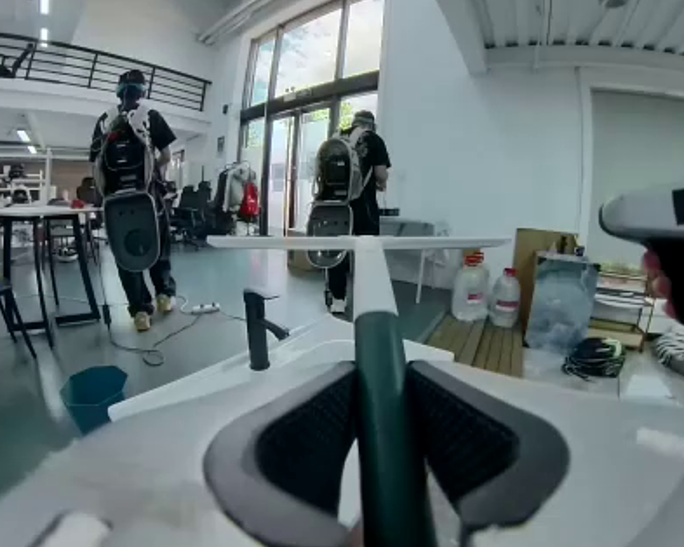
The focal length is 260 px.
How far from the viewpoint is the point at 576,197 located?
1.779 meters

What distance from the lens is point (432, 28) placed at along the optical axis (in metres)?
2.065

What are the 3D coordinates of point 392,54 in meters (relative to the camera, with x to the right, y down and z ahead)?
(0.555, -2.616, 2.440)

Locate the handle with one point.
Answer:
(380, 436)

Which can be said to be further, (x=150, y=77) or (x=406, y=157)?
(x=150, y=77)

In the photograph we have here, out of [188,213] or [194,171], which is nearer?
[188,213]

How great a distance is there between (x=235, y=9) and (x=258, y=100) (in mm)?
1880

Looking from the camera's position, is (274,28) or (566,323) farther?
(274,28)

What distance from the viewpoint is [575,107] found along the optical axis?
154.3 centimetres

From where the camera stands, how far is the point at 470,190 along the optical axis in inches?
92.10

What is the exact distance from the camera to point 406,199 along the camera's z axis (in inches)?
108.99

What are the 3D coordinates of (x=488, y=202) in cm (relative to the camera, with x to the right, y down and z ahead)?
(144.0, -66.8, 227.0)

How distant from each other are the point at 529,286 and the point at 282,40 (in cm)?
560.0

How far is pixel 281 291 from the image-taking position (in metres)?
2.383

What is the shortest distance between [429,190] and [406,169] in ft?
1.198

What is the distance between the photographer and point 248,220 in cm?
437.2

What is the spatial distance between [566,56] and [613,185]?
1.324m

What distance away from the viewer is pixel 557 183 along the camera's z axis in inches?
72.83
